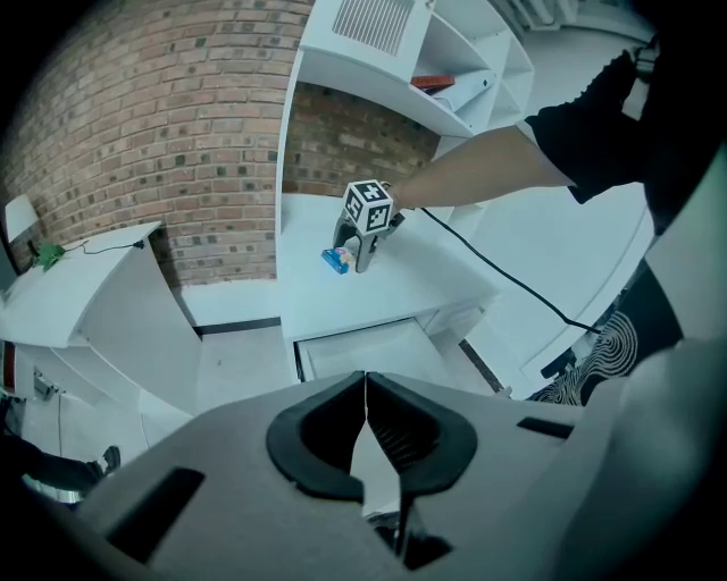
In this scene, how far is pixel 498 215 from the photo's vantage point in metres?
0.912

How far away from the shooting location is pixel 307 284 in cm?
34.6

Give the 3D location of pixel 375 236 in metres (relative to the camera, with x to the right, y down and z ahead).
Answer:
(0.026, -0.113, 0.369)

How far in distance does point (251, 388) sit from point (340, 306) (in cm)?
85.5

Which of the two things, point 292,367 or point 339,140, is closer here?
point 292,367

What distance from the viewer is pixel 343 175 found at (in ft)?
2.314

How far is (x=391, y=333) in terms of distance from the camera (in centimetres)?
49.7

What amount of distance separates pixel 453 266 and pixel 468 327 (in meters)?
0.564

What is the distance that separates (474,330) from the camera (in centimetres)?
118.3

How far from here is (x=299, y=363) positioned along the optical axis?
0.363m

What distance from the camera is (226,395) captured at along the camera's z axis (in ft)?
2.182

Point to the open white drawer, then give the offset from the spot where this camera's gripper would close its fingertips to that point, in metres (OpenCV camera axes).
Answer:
[364,353], offset (-0.007, 0.139, 0.372)

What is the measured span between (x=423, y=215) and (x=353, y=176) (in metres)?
0.404

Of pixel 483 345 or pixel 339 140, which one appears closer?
pixel 339 140

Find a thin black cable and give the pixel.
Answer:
(501,271)

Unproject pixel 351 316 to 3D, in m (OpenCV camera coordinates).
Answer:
(-0.022, 0.052, 0.311)

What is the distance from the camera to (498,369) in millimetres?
1015

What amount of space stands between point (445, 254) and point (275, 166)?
810mm

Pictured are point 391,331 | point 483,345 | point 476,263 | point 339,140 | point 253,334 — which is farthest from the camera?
point 483,345
